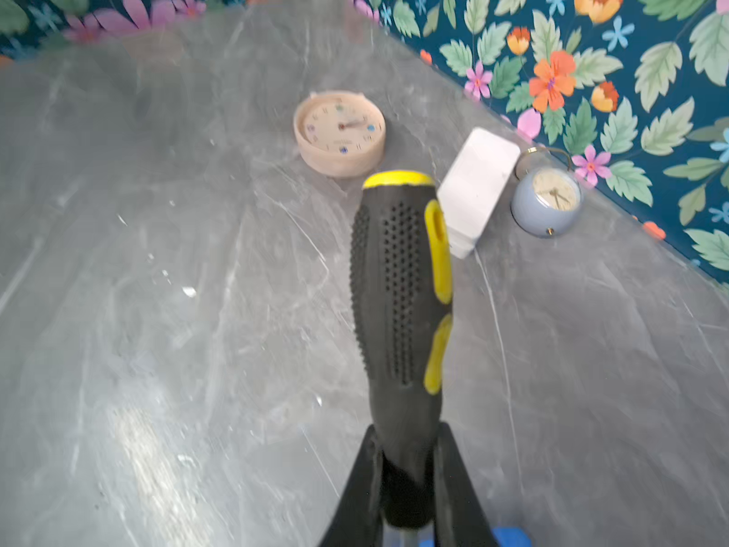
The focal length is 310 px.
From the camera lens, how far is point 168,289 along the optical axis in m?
0.354

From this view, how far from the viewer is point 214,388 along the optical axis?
1.014 feet

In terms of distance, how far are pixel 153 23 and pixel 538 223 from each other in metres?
0.765

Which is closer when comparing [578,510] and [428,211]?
[428,211]

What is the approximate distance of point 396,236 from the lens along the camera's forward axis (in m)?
0.064

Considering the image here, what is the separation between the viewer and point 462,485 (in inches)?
2.53

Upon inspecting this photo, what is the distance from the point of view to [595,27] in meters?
0.359

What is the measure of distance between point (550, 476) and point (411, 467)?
0.945ft

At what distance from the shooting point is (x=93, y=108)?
0.477 meters

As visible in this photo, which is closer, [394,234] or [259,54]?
[394,234]

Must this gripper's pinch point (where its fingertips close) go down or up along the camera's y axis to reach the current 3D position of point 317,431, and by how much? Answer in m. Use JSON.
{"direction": "down", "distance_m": 0.087}

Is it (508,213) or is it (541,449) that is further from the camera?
(508,213)

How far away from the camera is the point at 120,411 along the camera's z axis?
0.989ft

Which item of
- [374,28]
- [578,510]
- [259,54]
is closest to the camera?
[578,510]

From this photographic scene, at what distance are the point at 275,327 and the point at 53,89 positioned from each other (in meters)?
0.482

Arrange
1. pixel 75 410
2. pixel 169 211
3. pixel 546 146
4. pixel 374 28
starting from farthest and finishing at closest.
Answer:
pixel 374 28 > pixel 546 146 > pixel 169 211 > pixel 75 410

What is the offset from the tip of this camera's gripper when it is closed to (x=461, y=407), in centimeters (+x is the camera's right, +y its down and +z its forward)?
(8.6, 7.7, 20.3)

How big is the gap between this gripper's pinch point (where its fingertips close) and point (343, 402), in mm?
220

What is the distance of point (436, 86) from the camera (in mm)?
536

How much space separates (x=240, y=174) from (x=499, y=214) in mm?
356

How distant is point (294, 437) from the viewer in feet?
0.950

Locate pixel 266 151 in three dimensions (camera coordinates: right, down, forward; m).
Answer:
(-0.134, -0.163, 0.449)

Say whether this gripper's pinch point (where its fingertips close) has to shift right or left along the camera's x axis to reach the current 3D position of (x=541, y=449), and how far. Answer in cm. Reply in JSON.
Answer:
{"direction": "right", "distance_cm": 15.9}

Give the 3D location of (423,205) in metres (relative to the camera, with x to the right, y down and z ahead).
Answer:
(0.013, -0.014, 0.063)

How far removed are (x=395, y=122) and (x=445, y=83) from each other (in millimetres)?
151

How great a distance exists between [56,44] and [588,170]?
90.4cm

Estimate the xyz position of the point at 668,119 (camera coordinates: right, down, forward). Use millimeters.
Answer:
(390, -186, 339)
